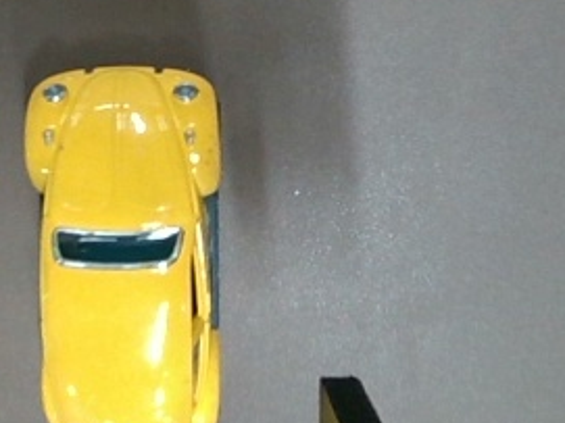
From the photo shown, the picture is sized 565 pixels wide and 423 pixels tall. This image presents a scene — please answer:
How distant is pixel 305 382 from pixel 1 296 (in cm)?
8.4

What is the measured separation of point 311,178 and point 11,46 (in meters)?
0.08

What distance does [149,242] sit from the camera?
16.4cm

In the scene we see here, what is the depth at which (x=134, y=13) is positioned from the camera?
189 millimetres

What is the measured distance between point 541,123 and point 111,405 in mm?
122

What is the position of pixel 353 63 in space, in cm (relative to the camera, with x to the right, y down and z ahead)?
(1.7, -3.6, 19.8)

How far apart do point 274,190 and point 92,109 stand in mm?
60

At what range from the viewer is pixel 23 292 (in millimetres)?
210

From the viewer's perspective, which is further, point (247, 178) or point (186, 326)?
point (247, 178)

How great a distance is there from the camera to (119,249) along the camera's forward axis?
163mm

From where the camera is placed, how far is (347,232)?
21.2 cm

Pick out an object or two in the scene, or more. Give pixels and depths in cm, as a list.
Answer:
- yellow beetle car [121,265]: 16.3 cm

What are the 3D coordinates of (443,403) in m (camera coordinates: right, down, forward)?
(0.042, 0.050, 0.231)

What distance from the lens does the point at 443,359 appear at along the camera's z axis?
0.745 ft

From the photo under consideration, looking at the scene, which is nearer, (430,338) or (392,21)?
(392,21)

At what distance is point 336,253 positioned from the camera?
8.43 inches

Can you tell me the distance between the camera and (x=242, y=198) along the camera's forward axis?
20.6 centimetres

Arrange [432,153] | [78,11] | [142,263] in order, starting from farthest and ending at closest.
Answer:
[432,153]
[78,11]
[142,263]
